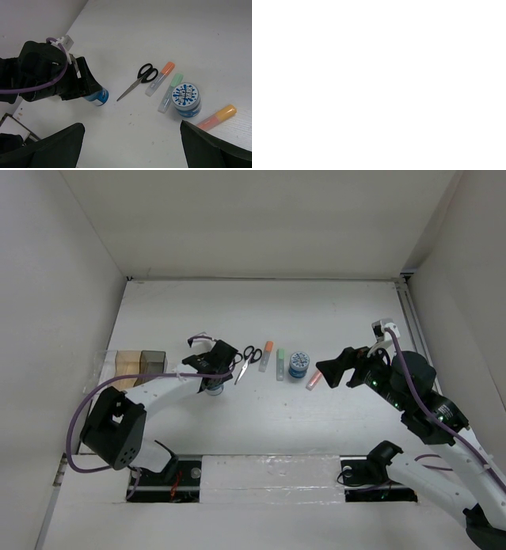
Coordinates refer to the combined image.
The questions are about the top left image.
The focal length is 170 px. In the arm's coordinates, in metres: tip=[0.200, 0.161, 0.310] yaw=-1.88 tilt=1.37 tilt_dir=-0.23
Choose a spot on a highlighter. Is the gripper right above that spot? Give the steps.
Highlighter: pixel (217, 117)
Going straight down, the gripper lands at: (183, 165)
Error right in the image ≈ 0.094 m
Error up in the image ≈ 0.095 m
Image right, in the arm's axes = (cos(yaw), sin(yaw)) = (cos(-1.88), sin(-1.88)) = (-0.304, -0.953)
Image up, in the arm's axes = (-sin(yaw), cos(yaw)) = (0.953, -0.304)
Move = error right · image right + error up · image up = 0.094 · (-0.304, -0.953) + 0.095 · (0.953, -0.304) = (0.062, -0.118) m
New position = tip + move = (0.200, 0.161) + (0.062, -0.118) = (0.262, 0.043) m
Distance to move = √(0.062² + (-0.118)²) = 0.133 m
Lined up (within 0.02 m)? 0.133 ≥ 0.02, so no
